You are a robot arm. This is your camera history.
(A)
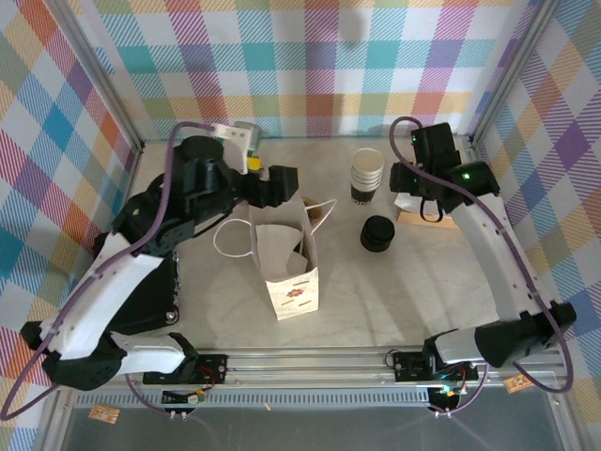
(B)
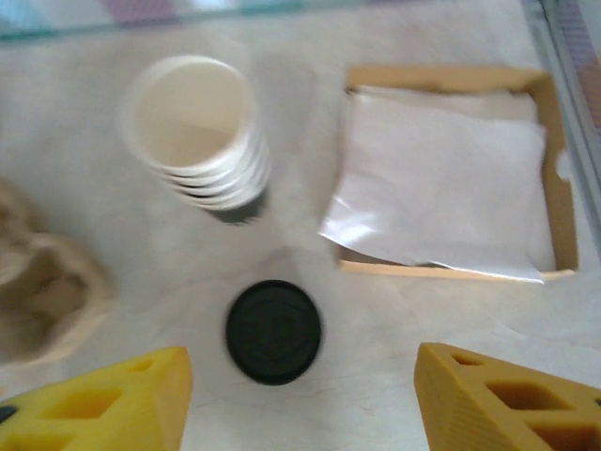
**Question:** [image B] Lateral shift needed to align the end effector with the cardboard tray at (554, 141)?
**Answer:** Right: 25.9 centimetres.

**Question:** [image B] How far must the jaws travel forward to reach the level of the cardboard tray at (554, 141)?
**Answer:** Approx. 30.4 centimetres.

